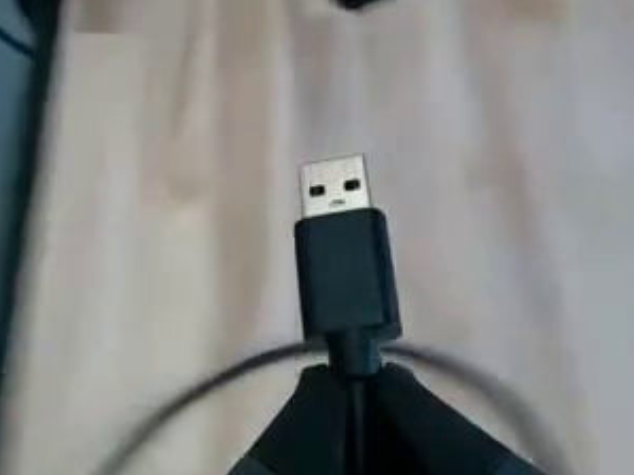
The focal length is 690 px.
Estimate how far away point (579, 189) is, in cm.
37.2
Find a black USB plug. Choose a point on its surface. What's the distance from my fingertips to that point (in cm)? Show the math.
Where the fingertips would meet: at (362, 398), depth ≈ 10.9 cm
Black USB plug: at (344, 259), depth ≈ 10.9 cm
Forward = object depth − fingertip depth = 10.9 − 10.9 = 0.0 cm
Right of the fingertips ≈ -0.3 cm
Down from the fingertips ≈ -2.2 cm
Straight-line distance = √(forward² + right² + down²) = √(0.0² + (-0.3)² + (-2.2)²) = 2.2 cm
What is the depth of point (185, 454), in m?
0.325
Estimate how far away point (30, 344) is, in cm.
35.1
